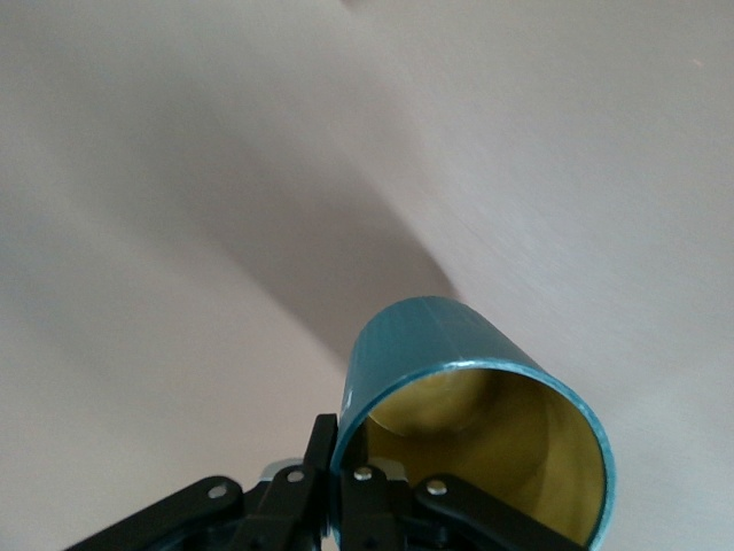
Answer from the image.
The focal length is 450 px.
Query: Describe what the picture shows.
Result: A black gripper is at a blue cup with a yellow interior, against a plain, pale surface with a soft shadow.
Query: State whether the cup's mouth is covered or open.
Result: The cup's mouth is open.
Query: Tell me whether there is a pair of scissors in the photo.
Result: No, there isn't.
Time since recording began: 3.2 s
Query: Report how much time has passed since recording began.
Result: 3.2 s have passed since recording began.
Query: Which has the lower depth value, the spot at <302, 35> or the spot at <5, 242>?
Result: the spot at <302, 35>
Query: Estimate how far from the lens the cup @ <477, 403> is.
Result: about 0.202 metres
